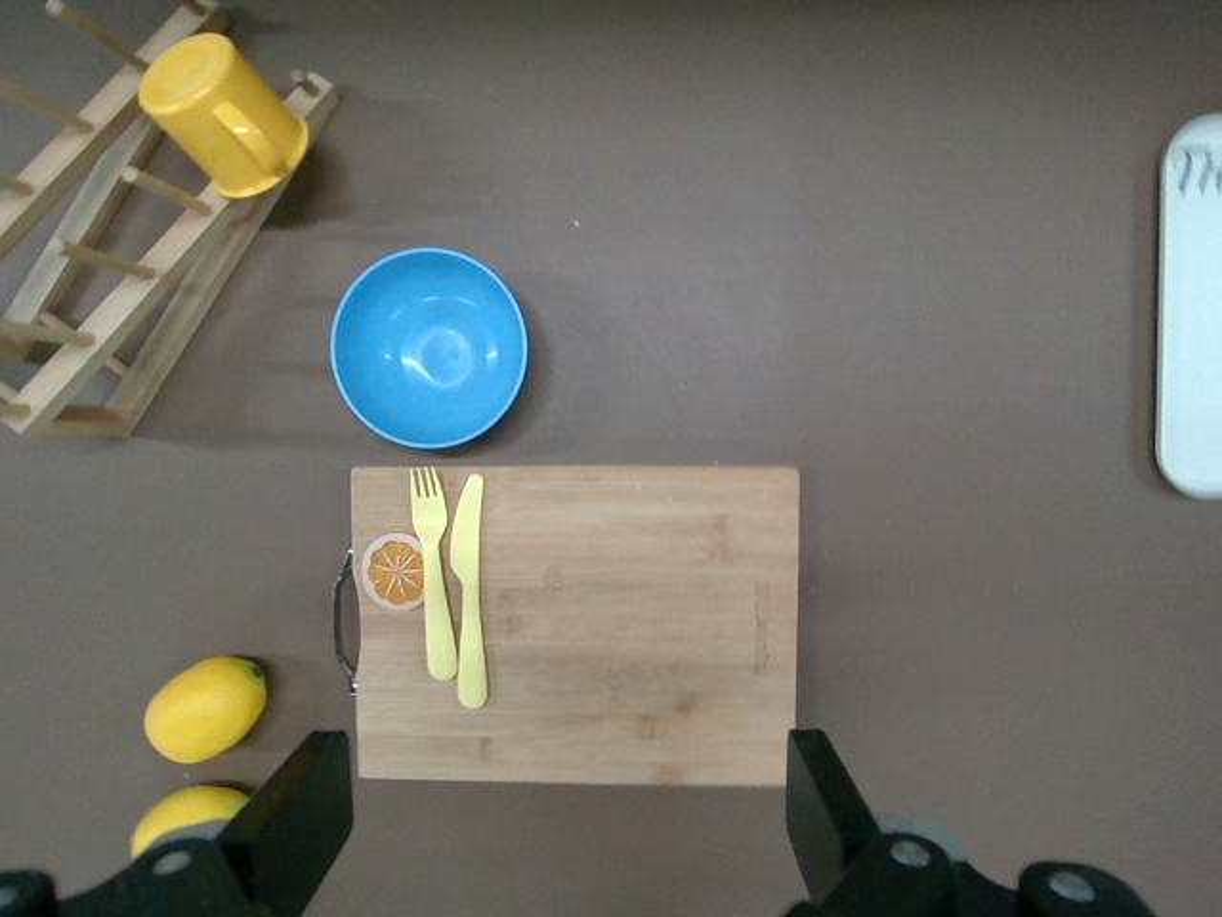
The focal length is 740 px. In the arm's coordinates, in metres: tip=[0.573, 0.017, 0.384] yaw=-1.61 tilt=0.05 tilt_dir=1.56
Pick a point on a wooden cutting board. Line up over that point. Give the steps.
Wooden cutting board: pixel (642, 583)
Going straight down, the gripper lands at: (627, 505)
Error right in the picture ≈ 0.009 m
Error up in the picture ≈ -0.058 m
Picture right, in the arm's axes = (cos(yaw), sin(yaw)) = (cos(-1.61), sin(-1.61)) = (-0.039, -0.999)
Picture up, in the arm's axes = (-sin(yaw), cos(yaw)) = (0.999, -0.039)
Move = error right × picture right + error up × picture up = 0.009 × (-0.039, -0.999) + (-0.058) × (0.999, -0.039) = (-0.058, -0.007) m
Goal = tip + move = (0.573, 0.017) + (-0.058, -0.007) = (0.515, 0.010) m
Distance to move = √((-0.058)² + (-0.007)²) = 0.058 m
Already lined up (within 0.02 m)? 0.058 ≥ 0.02, so no
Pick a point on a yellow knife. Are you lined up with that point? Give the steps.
Yellow knife: pixel (464, 535)
Going straight down, the gripper lands at: (627, 505)
Error right in the picture ≈ -0.120 m
Error up in the picture ≈ -0.020 m
Picture right, in the arm's axes = (cos(yaw), sin(yaw)) = (cos(-1.61), sin(-1.61)) = (-0.039, -0.999)
Picture up, in the arm's axes = (-sin(yaw), cos(yaw)) = (0.999, -0.039)
Move = error right × picture right + error up × picture up = -0.120 × (-0.039, -0.999) + (-0.020) × (0.999, -0.039) = (-0.015, 0.121) m
Goal = tip + move = (0.573, 0.017) + (-0.015, 0.121) = (0.558, 0.138) m
Distance to move = √((-0.015)² + 0.121²) = 0.122 m
Lined up (within 0.02 m)? 0.122 ≥ 0.02, so no
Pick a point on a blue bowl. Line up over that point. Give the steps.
Blue bowl: pixel (430, 329)
Going straight down, the gripper lands at: (627, 505)
Error right in the picture ≈ -0.140 m
Error up in the picture ≈ 0.131 m
Picture right, in the arm's axes = (cos(yaw), sin(yaw)) = (cos(-1.61), sin(-1.61)) = (-0.039, -0.999)
Picture up, in the arm's axes = (-sin(yaw), cos(yaw)) = (0.999, -0.039)
Move = error right × picture right + error up × picture up = -0.140 × (-0.039, -0.999) + 0.131 × (0.999, -0.039) = (0.136, 0.135) m
Goal = tip + move = (0.573, 0.017) + (0.136, 0.135) = (0.709, 0.152) m
Distance to move = √(0.136² + 0.135²) = 0.192 m
Already lined up (within 0.02 m)? 0.192 ≥ 0.02, so no
